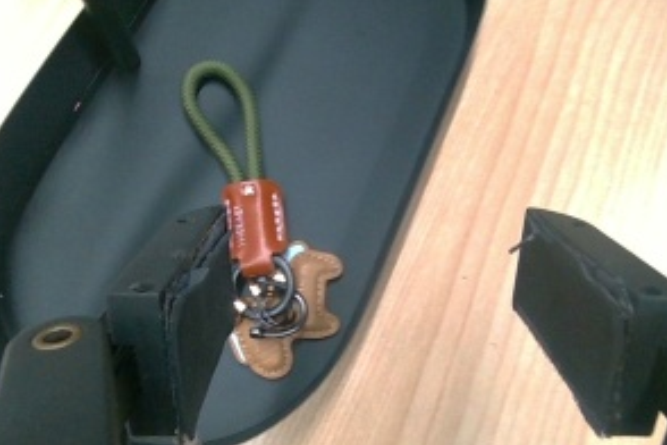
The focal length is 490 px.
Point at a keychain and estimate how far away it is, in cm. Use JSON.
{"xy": [280, 303], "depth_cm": 19.3}
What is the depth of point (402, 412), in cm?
20.4
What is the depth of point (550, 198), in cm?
23.3
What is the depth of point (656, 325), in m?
0.074
